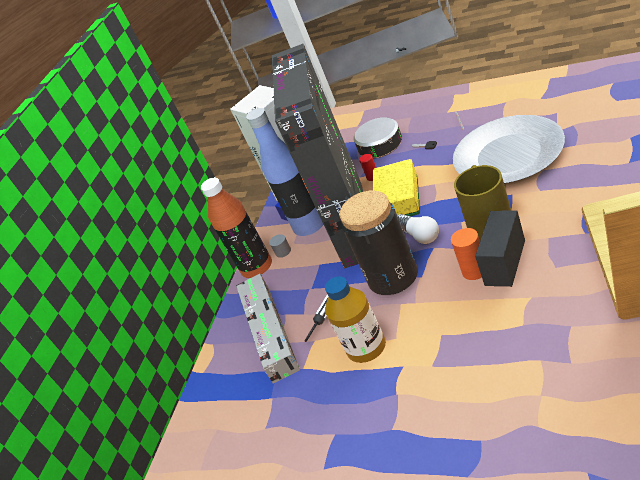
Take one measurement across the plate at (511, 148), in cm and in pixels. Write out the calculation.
Actual span ≈ 17.9 cm
Edges: (453, 163), (563, 135)
Apparent span = √((563 − 453)² + (163 − 135)²) = 114 px
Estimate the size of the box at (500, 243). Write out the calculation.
Actual span ≈ 10.7 cm
Edges: (489, 285), (510, 211)
Apparent span = √((510 − 489)² + (285 − 211)²) = 77 px
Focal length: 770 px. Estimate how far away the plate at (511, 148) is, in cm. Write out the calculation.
Distance from the camera = focal length × actual span / apparent span = 770 × 17.9 / 114 = 120.9 cm
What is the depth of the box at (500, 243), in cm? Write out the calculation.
Distance from the camera = focal length × actual span / apparent span = 770 × 10.7 / 77 = 107.0 cm
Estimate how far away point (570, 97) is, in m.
1.326
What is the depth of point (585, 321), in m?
0.966
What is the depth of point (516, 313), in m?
1.015
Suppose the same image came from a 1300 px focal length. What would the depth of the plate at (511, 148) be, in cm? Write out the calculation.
Distance from the camera = focal length × actual span / apparent span = 1300 × 17.9 / 114 = 204.1 cm
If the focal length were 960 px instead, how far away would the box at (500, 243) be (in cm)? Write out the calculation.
Distance from the camera = focal length × actual span / apparent span = 960 × 10.7 / 77 = 133.4 cm
